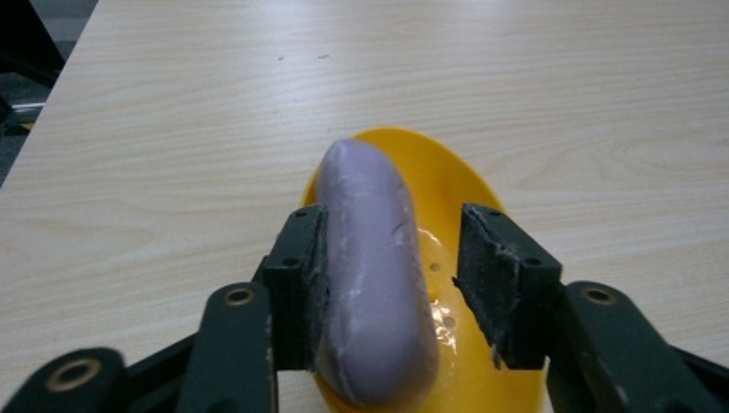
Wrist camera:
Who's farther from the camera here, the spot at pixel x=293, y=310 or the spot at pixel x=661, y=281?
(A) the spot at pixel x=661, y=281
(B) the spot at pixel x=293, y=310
(A) the spot at pixel x=661, y=281
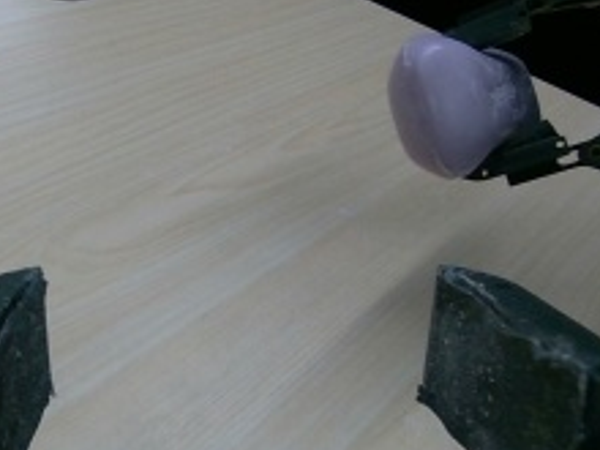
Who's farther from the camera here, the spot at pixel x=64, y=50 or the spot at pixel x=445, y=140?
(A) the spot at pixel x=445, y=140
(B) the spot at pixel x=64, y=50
(B) the spot at pixel x=64, y=50
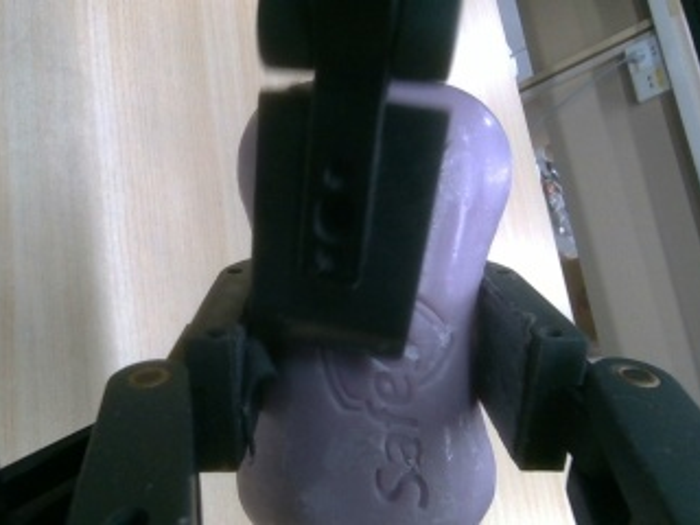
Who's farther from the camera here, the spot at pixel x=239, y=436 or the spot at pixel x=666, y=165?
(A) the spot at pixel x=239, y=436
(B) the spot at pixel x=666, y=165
(B) the spot at pixel x=666, y=165
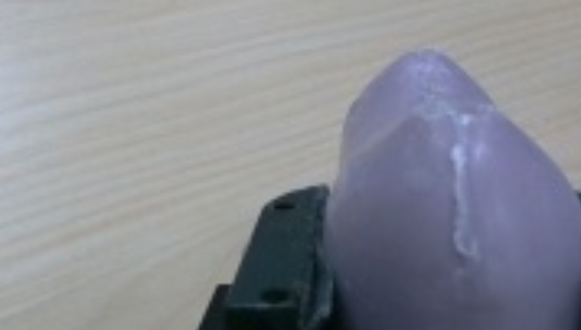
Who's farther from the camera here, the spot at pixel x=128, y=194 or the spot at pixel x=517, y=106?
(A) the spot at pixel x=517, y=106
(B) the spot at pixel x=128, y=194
(A) the spot at pixel x=517, y=106
